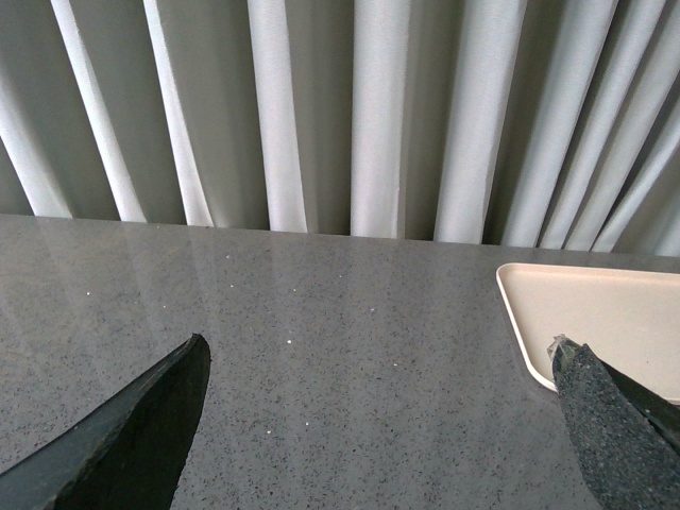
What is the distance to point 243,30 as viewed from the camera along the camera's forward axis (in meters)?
0.555

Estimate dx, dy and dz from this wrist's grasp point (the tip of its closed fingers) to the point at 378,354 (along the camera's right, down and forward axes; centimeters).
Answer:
(3.2, 7.5, 34.1)

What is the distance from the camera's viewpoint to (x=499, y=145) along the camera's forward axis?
58.3cm

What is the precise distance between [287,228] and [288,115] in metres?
0.187

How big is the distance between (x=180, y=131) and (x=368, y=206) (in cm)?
28.6

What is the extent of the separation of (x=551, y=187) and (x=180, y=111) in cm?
51.3

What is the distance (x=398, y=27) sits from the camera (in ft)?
1.594

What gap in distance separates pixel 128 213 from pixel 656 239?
32.52 inches

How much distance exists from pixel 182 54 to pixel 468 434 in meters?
0.535

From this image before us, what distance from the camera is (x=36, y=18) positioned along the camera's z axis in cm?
56.4

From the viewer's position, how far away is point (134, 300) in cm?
52.5

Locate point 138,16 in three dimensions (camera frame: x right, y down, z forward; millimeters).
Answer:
(-262, -321, 549)

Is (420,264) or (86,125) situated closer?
(420,264)

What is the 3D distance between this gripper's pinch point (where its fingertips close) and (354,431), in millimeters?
289

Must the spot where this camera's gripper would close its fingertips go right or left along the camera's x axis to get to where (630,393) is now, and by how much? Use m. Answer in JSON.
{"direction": "right", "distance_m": 0.045}

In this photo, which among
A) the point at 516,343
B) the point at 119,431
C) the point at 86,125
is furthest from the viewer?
the point at 86,125

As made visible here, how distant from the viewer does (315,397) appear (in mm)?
392

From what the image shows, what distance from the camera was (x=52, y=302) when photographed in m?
0.523

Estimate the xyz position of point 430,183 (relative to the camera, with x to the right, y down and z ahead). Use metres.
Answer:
(0.138, -0.117, 0.637)

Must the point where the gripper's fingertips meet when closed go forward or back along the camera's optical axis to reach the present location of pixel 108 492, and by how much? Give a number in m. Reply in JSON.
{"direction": "back", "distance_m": 0.038}

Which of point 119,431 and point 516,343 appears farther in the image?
point 516,343

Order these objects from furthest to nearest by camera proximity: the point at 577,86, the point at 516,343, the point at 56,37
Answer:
the point at 56,37 → the point at 577,86 → the point at 516,343

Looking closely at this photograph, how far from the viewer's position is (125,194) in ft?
2.207

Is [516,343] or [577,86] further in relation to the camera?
[577,86]

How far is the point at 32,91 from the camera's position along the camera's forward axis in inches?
24.02

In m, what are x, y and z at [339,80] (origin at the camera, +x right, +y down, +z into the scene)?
(0.001, -0.246, 0.574)

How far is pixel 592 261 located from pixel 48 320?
2.361 ft
